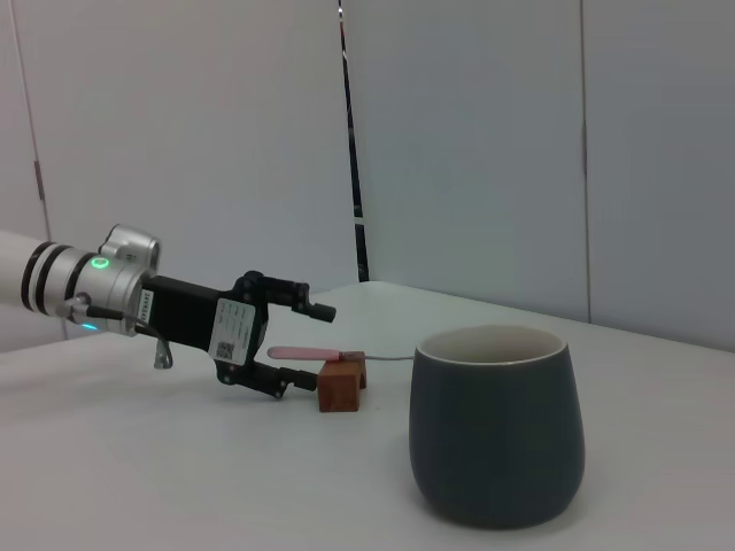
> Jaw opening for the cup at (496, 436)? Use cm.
9.2 centimeters
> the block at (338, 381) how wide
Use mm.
33 millimeters
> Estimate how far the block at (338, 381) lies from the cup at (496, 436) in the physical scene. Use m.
0.219 meters
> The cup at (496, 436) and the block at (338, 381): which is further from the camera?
the block
